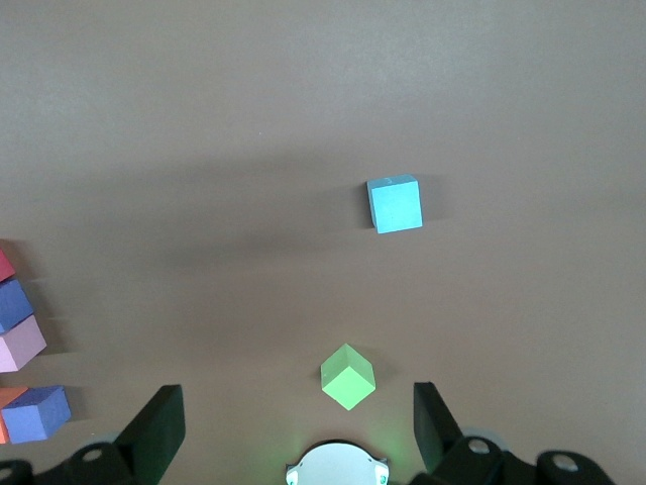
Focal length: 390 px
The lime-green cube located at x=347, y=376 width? Approximately 3.2 in.
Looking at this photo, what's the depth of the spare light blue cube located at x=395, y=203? Approximately 19.4 in.
